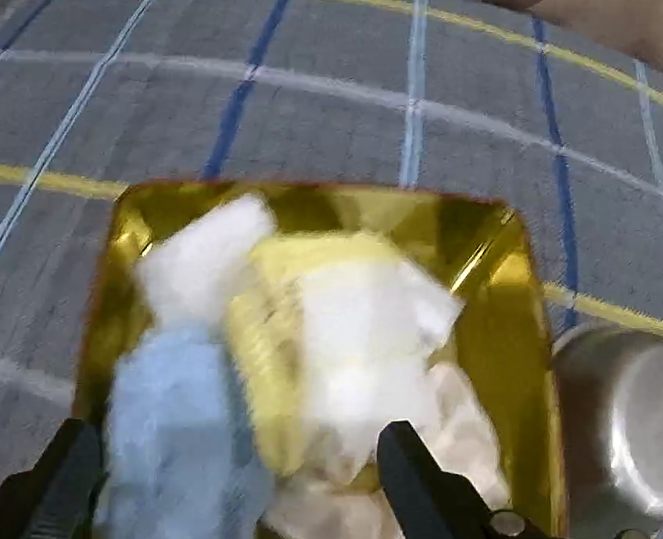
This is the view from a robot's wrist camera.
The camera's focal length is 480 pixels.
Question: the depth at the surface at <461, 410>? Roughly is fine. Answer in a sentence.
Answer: From the viewpoint of this photo, the surface at <461, 410> is 18 cm away.

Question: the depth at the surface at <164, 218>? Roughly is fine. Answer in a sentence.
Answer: The surface at <164, 218> sits 19 cm from the camera.

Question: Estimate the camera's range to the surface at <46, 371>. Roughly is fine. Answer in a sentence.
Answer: Measured from the camera, the surface at <46, 371> is 19 cm away.

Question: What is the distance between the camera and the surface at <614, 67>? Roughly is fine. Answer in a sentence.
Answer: Along the camera's viewing axis, the surface at <614, 67> is 34 cm out.

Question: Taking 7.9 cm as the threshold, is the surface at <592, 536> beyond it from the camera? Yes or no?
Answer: Yes.

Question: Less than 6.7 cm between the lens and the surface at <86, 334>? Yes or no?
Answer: No.

